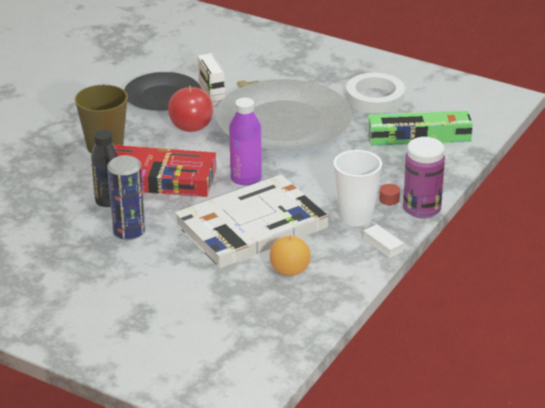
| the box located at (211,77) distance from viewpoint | 2.70 m |
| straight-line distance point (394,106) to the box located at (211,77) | 0.34 m |
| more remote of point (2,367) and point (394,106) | Point (2,367) |
